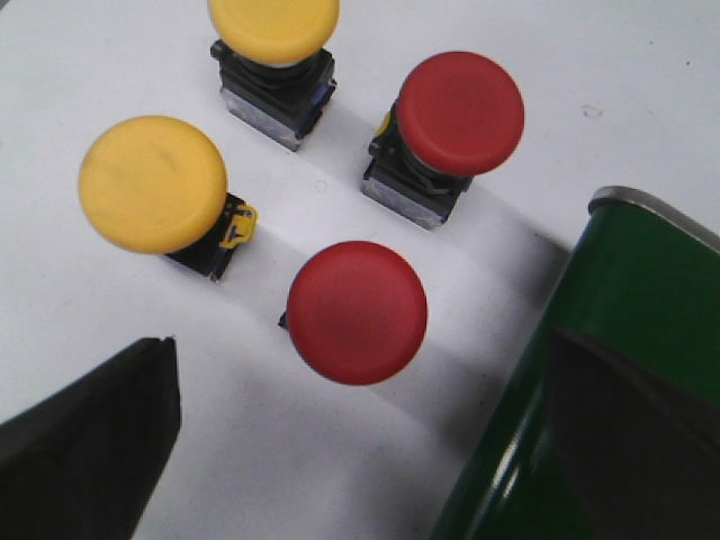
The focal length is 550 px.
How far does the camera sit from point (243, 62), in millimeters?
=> 177
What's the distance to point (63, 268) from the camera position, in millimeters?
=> 212
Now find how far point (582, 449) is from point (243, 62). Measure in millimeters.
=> 146
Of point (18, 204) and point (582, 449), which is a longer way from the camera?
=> point (18, 204)
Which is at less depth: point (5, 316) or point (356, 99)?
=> point (5, 316)
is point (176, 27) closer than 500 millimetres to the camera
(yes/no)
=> yes
